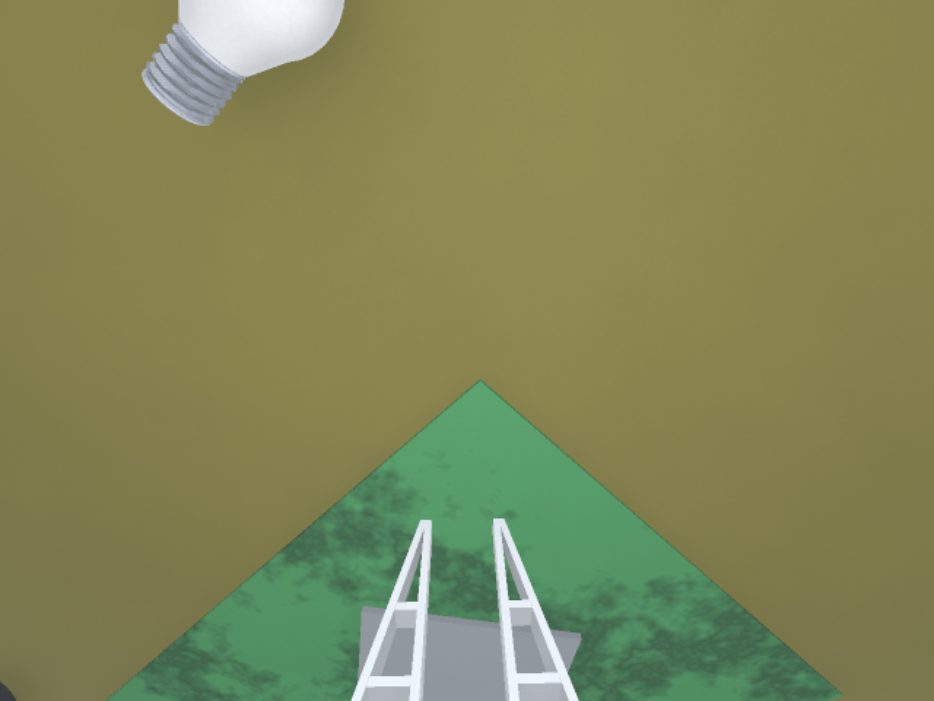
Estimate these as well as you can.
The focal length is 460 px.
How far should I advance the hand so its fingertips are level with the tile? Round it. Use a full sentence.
Ignoring sideways offset, the tile is ahead of the fingertips along the approach axis by 2 centimetres.
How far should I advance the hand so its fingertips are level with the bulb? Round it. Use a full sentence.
Ignoring sideways offset, the bulb is ahead of the fingertips along the approach axis by 1 centimetre.
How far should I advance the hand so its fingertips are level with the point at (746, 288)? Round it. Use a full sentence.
Ignoring sideways offset, the point at (746, 288) is ahead of the fingertips along the approach axis by 2 centimetres.
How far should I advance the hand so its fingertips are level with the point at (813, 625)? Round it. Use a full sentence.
Ignoring sideways offset, the point at (813, 625) is ahead of the fingertips along the approach axis by 2 centimetres.
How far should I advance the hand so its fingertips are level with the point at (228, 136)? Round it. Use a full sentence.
Ignoring sideways offset, the point at (228, 136) is ahead of the fingertips along the approach axis by 3 centimetres.
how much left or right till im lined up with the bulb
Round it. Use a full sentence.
To be in line with the bulb, the fingertips should slide 4 centimetres left.
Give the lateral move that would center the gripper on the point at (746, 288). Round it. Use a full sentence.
The sideways correction needed to align the end effector with the point at (746, 288) is 8 centimetres right.
